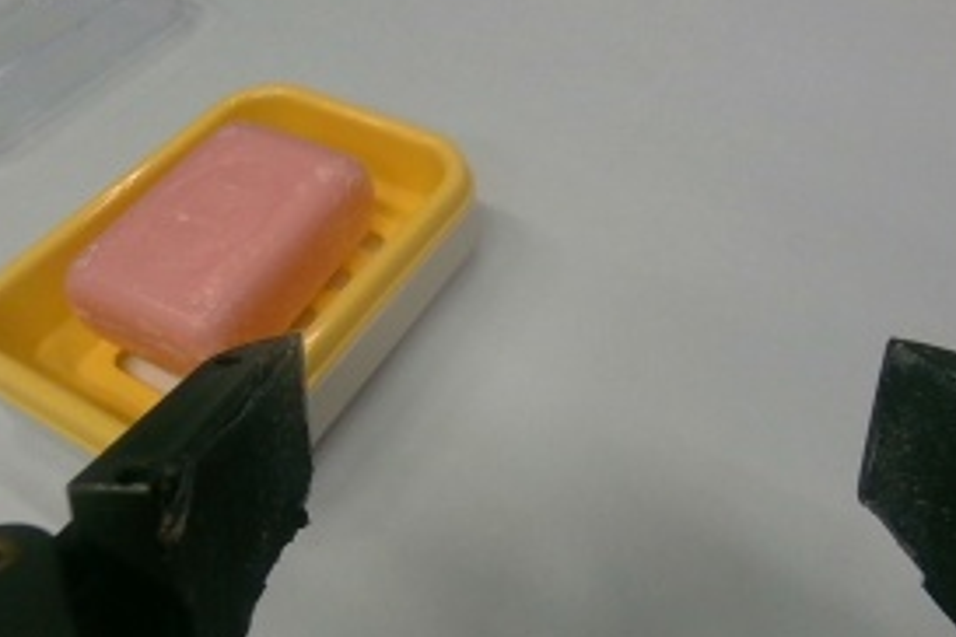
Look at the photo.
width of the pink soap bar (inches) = 3.0
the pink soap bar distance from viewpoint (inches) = 7.5
